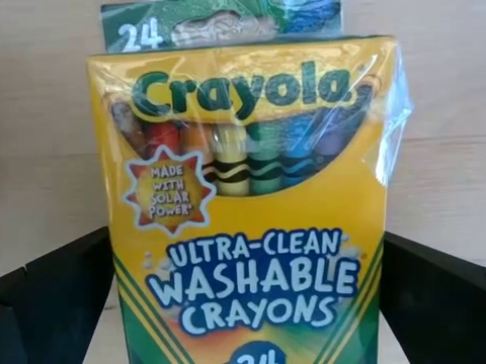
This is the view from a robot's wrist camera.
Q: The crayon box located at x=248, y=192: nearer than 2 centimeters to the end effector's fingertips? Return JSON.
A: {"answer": false}
